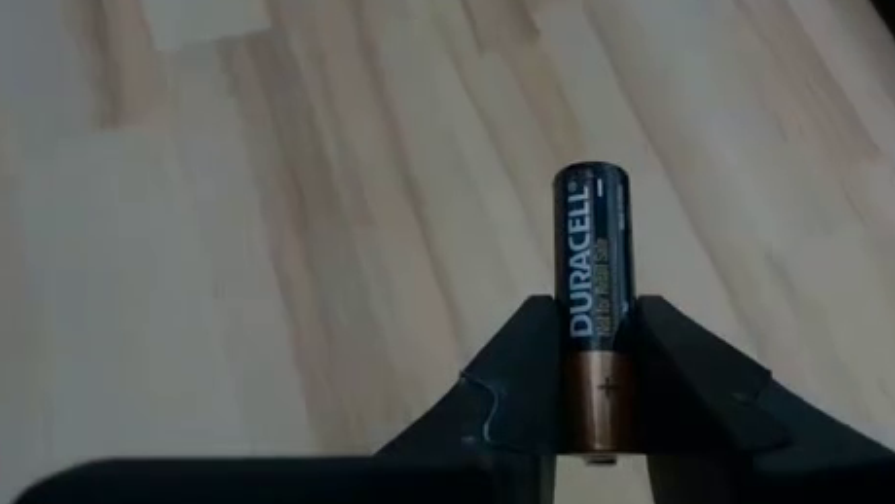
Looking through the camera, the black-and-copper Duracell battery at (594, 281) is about 10.1 centimetres away.
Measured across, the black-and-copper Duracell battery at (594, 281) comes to 1.1 centimetres.
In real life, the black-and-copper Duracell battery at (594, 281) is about 4.8 centimetres long.
